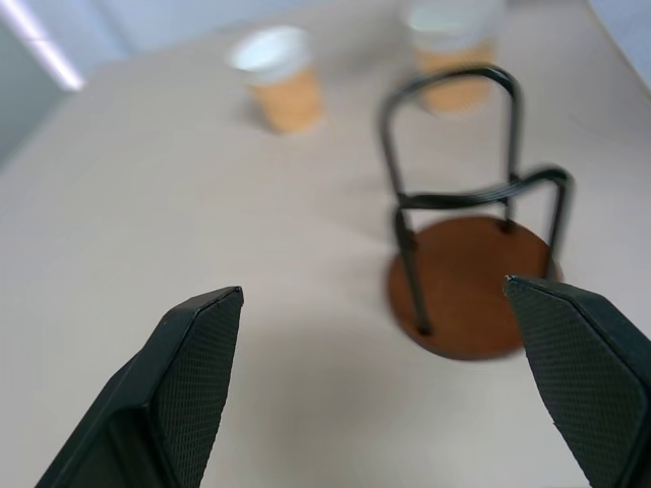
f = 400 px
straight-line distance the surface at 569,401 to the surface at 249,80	36.7 centimetres.
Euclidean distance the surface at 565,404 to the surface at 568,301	2.0 centimetres.
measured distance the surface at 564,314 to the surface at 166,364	7.4 centimetres.
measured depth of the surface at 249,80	37.1 centimetres.
